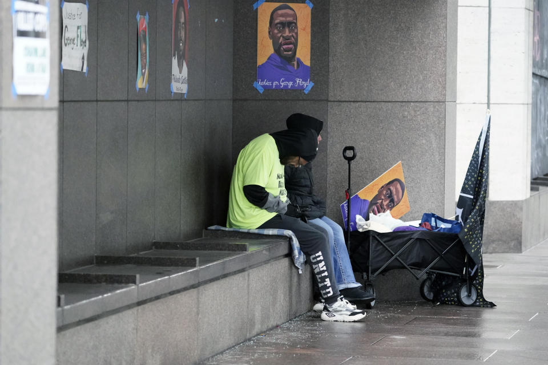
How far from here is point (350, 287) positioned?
55.1 feet

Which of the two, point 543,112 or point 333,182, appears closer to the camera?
point 333,182

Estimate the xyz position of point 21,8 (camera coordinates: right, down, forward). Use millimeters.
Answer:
(-927, -642, 7039)

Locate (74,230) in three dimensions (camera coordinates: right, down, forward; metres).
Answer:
(-1.27, 0.31, 12.23)

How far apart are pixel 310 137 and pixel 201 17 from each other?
1.41 meters

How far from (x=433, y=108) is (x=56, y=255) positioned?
11.5 m

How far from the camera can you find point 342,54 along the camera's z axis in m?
18.6

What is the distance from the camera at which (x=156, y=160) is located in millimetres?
14695

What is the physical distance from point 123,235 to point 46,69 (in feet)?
20.8

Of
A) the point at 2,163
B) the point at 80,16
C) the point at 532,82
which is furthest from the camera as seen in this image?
the point at 532,82

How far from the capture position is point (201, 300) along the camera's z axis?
1255cm

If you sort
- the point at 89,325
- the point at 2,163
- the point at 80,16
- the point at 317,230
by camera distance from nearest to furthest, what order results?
1. the point at 2,163
2. the point at 89,325
3. the point at 80,16
4. the point at 317,230

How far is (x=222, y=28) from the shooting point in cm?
1777

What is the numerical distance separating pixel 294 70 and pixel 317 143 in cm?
202

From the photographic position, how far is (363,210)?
18547 millimetres

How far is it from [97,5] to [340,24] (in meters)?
6.24

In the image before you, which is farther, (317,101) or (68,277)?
(317,101)

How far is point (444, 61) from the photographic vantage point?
18.8 metres

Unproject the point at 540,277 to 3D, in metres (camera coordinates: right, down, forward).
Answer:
(3.10, 1.11, 22.28)

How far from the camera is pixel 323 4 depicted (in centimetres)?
1856

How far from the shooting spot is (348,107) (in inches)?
734

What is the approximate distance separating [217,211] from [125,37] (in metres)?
4.18

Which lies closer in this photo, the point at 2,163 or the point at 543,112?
the point at 2,163
